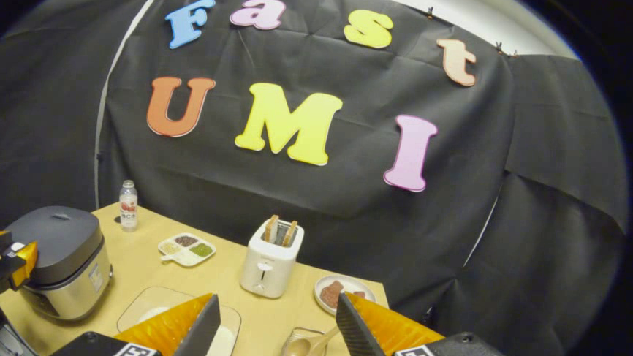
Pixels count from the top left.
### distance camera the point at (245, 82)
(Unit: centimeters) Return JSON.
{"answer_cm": 88.0}

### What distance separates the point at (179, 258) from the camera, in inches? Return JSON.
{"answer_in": 23.6}

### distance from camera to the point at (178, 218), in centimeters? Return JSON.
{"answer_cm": 90.2}

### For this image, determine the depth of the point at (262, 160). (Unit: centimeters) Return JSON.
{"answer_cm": 89.7}

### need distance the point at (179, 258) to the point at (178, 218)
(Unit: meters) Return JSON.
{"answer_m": 0.365}

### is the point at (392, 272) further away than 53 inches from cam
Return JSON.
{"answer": false}

